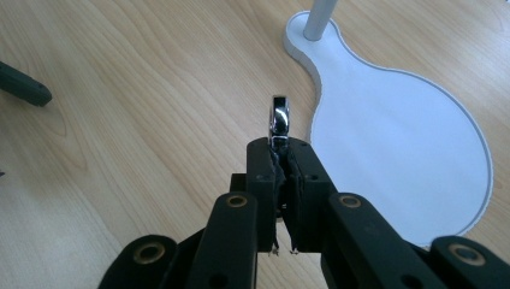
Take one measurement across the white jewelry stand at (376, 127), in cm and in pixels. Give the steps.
Physical span ≈ 22.8 cm
Edge pixels: (289, 55), (481, 214)
Apparent span = √((481 − 289)² + (214 − 55)²) = 249 px
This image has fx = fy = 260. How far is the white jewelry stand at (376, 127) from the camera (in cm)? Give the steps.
Depth = focal length × physical span / apparent span = 260 × 22.8 / 249 = 23.8 cm
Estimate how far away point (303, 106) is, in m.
0.261
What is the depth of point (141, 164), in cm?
23.2
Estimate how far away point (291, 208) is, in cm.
8.6
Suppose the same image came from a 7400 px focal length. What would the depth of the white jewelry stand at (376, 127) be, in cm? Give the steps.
Depth = focal length × physical span / apparent span = 7400 × 22.8 / 249 = 677.6 cm
